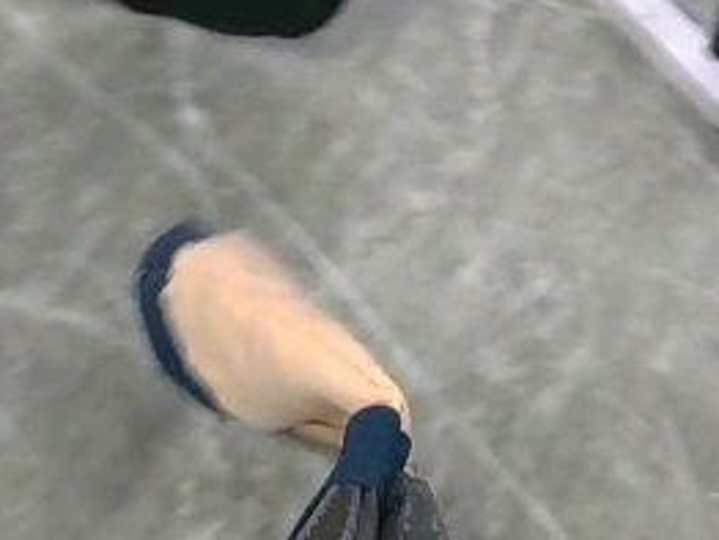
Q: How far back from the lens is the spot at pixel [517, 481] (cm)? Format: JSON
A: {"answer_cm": 54.1}
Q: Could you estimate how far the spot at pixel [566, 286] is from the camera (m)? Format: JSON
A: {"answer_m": 0.599}
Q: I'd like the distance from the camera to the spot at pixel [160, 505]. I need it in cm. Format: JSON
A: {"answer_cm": 52.5}
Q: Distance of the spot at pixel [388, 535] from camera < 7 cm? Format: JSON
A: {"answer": false}
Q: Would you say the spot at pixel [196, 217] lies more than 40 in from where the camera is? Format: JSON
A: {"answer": false}
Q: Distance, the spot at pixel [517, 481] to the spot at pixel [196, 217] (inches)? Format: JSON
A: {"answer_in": 8.9}
